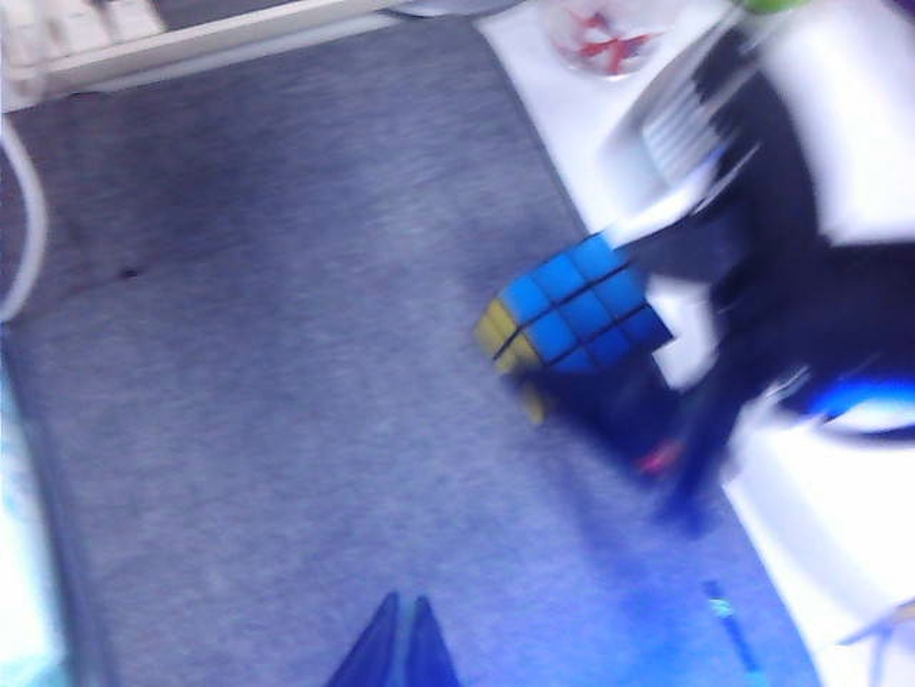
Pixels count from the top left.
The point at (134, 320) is 0.000 m above the tabletop.
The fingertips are 0.198 m off the tabletop.
